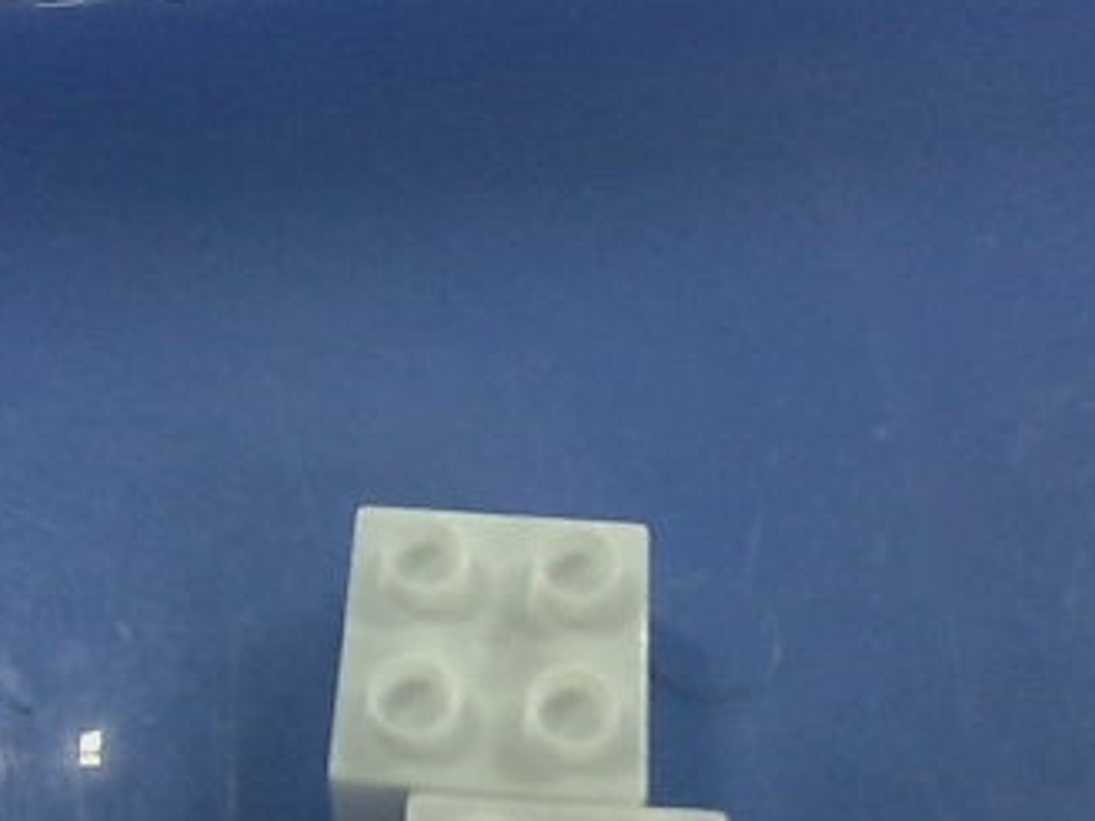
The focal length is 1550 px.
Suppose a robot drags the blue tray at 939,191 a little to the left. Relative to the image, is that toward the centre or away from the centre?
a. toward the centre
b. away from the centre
a
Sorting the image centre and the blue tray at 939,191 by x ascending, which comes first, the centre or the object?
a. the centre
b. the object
a
